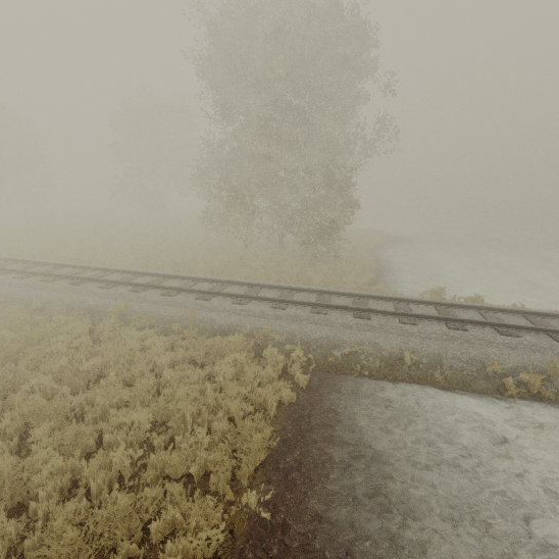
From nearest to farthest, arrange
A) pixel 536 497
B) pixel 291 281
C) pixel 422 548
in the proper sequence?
pixel 422 548 < pixel 536 497 < pixel 291 281

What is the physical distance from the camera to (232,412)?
6233 millimetres

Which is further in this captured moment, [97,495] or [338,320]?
[338,320]

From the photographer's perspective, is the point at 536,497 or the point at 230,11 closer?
the point at 536,497

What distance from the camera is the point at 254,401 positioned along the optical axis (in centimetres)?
711

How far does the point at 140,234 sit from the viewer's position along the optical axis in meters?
26.3

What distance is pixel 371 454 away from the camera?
618 centimetres

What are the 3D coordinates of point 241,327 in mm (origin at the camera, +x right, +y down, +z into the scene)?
(-1187, 1496, 10054)

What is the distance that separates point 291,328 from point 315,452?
427 centimetres

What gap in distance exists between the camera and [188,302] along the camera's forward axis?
11.5 metres

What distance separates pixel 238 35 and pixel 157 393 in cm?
1926

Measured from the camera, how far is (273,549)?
4.44 m

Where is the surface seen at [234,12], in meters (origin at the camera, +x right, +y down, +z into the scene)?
(-2.71, -15.88, 19.18)

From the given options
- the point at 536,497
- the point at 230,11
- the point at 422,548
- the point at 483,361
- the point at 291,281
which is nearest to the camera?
the point at 422,548

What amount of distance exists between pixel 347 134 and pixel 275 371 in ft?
64.7

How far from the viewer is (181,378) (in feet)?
26.1

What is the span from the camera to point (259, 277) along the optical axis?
15606 millimetres

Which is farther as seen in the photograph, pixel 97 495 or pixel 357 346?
pixel 357 346

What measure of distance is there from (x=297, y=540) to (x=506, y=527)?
3.19 meters

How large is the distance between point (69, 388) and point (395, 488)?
673cm

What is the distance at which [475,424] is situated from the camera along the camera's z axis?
285 inches

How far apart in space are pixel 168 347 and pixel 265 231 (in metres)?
16.6
